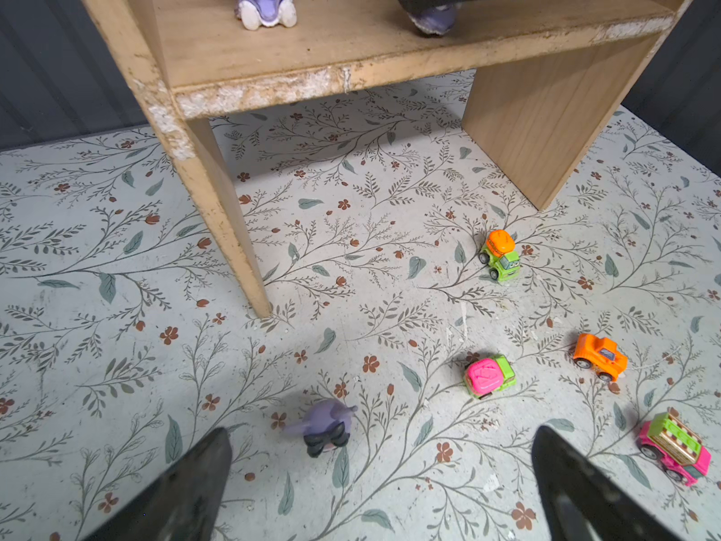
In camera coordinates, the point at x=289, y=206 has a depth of 0.399 m.
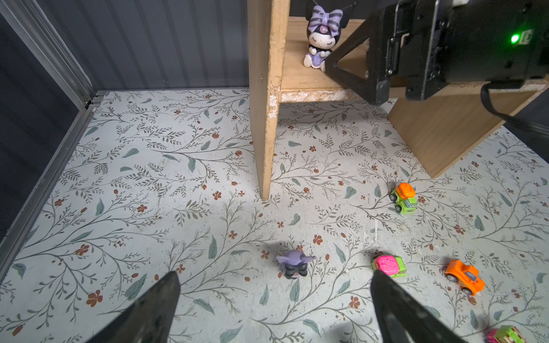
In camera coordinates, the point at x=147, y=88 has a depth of 0.555 m.
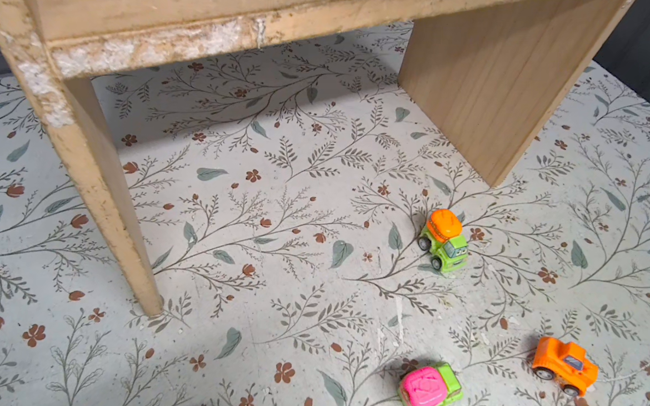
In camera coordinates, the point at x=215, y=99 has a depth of 0.472 m.
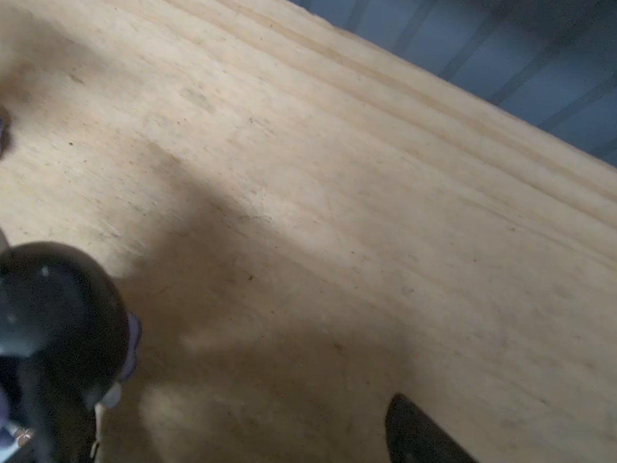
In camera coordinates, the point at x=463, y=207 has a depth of 0.154 m.
